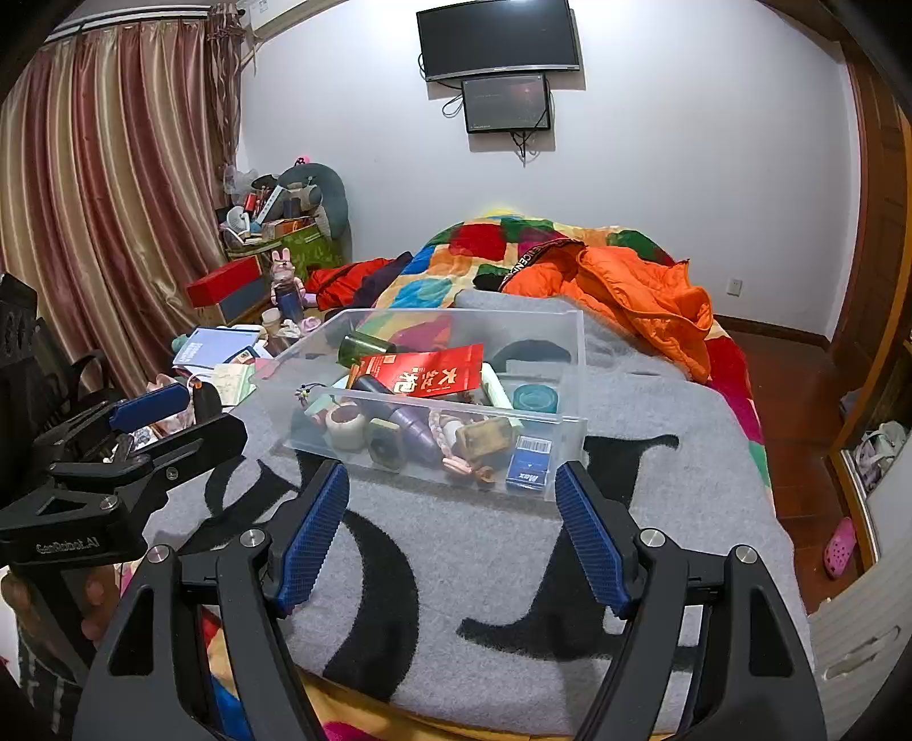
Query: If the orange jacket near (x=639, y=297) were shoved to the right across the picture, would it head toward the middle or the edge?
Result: The edge.
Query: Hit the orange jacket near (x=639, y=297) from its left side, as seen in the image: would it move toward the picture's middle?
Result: No.
